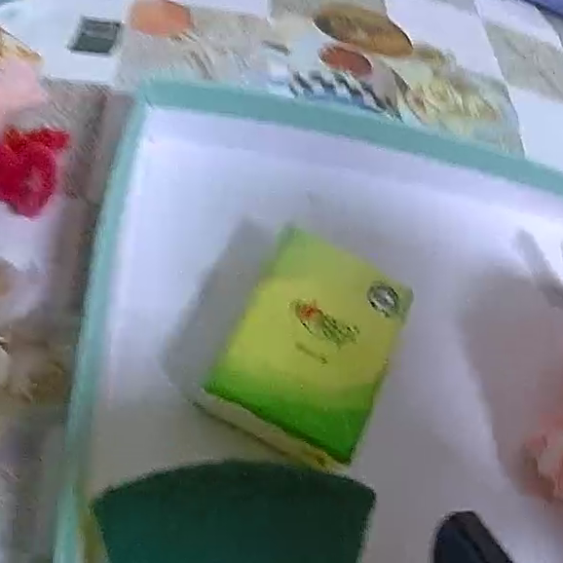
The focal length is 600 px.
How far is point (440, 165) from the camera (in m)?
0.222
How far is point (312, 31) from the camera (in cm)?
26.2
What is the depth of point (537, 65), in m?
0.289
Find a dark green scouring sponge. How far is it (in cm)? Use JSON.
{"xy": [236, 561], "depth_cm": 14.1}
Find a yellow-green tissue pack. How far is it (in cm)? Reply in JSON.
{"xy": [295, 376], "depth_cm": 16.7}
